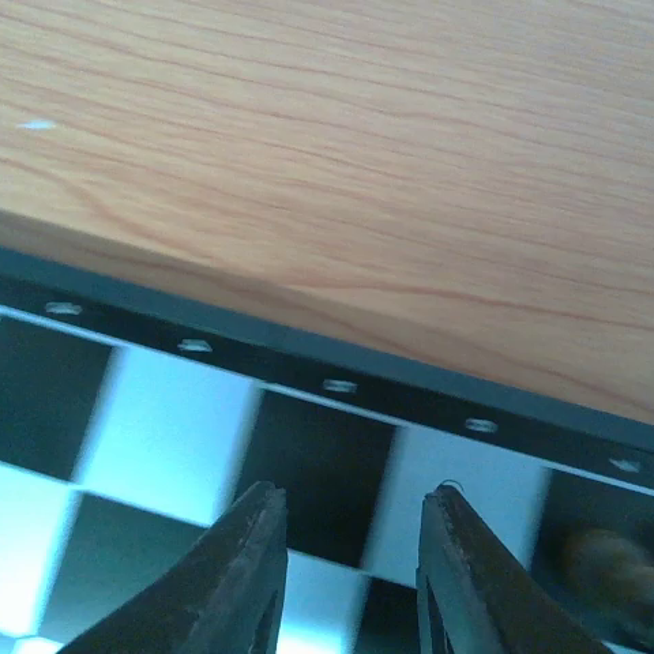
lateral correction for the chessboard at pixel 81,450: Left
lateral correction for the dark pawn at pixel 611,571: Right
